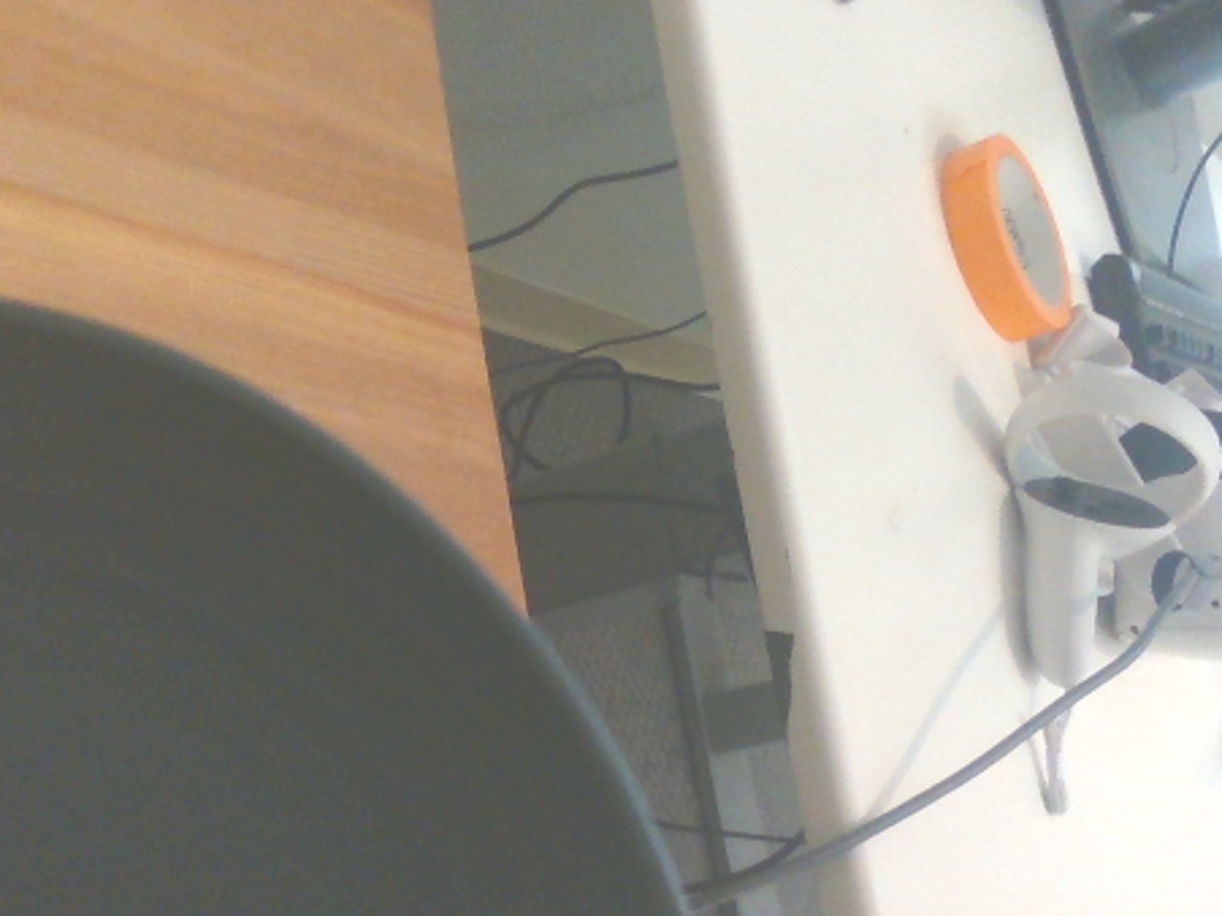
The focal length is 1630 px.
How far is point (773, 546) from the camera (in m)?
0.597
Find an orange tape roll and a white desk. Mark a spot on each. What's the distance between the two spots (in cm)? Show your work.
Orange tape roll: pixel (1003, 237), depth ≈ 81.1 cm
White desk: pixel (822, 481), depth ≈ 62.4 cm
Difference across the image ≈ 17.0 cm
Depth difference = 81.1 - 62.4 = 18.7 cm
Total distance = √(difference across the image² + depth difference²) = √(17.0² + 18.7²) = 25.3 cm
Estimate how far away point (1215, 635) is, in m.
0.809
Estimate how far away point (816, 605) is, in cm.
59.3
